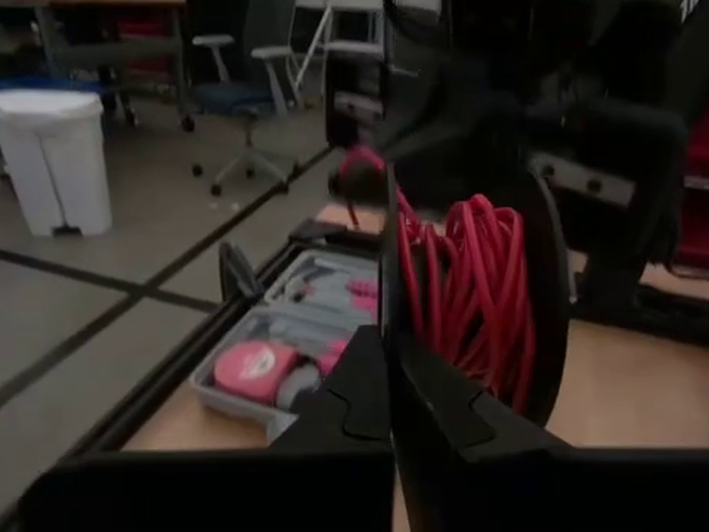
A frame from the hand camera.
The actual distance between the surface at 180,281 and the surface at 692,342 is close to 1.82 m.
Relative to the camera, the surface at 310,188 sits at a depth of 2.99 m.
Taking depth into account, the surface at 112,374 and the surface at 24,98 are 1.39 m apart.
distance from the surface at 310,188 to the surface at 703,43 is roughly 2.66 m
